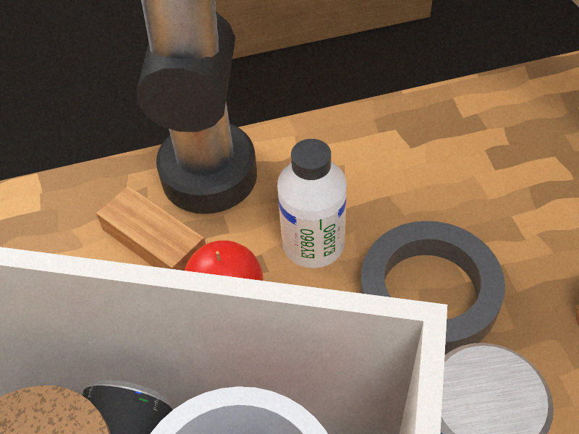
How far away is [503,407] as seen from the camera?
1.423 ft

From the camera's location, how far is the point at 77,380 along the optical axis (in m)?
0.49

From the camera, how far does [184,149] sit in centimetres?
62.4

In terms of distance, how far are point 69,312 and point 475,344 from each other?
24.5 cm

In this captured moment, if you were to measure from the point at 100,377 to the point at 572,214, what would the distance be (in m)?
0.42

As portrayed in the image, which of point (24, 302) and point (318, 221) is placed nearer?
point (24, 302)

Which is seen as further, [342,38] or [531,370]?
[342,38]

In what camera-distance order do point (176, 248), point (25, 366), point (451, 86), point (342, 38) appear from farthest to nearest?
point (342, 38) > point (451, 86) > point (176, 248) > point (25, 366)

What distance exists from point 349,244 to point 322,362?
247 millimetres

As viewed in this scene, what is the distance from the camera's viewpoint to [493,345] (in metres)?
0.46

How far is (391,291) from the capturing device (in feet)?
2.00

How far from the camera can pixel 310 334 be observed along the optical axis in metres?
0.38

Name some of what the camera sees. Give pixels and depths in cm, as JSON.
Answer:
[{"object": "block", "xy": [149, 231], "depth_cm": 62.5}]

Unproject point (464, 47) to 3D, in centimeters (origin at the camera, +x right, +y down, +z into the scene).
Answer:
(44.8, -43.5, 189.3)

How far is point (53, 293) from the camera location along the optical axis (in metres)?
0.39

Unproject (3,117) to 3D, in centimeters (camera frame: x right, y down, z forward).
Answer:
(-70.2, -24.4, 181.1)

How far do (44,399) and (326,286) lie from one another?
269 mm

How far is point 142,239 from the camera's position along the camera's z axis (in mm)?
621
